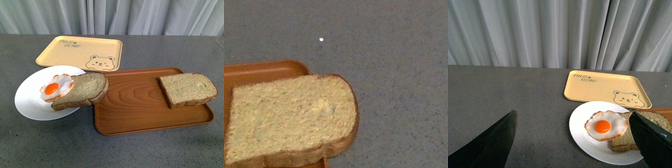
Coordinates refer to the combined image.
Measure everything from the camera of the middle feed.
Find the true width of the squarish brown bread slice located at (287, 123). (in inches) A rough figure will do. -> 5
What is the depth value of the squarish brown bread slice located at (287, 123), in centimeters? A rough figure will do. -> 37
